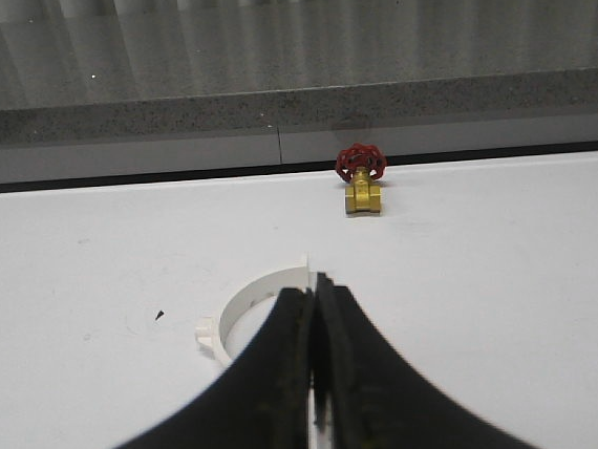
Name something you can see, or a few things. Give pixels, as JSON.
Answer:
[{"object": "white half-ring drainage pipe clamp", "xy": [252, 300]}]

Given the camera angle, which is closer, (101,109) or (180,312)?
(180,312)

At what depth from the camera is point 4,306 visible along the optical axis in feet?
1.381

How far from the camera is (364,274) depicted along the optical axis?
41.3cm

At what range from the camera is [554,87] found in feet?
1.696

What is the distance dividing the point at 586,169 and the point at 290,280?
33.8 cm

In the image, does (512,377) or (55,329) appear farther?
(55,329)

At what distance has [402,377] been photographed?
8.0 centimetres

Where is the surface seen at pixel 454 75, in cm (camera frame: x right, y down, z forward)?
(16.0, -15.3, 51.9)

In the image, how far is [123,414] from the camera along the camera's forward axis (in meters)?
0.318

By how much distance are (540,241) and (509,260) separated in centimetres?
3.9

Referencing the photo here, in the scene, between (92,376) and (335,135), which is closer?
(92,376)

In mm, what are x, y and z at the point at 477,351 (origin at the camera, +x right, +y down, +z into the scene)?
(115, 81, 332)

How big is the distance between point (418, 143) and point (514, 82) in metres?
0.114

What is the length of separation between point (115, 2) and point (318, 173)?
72.6 cm

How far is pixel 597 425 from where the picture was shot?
0.280 m

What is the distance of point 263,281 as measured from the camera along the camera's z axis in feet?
1.311

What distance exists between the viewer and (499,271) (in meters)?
0.399
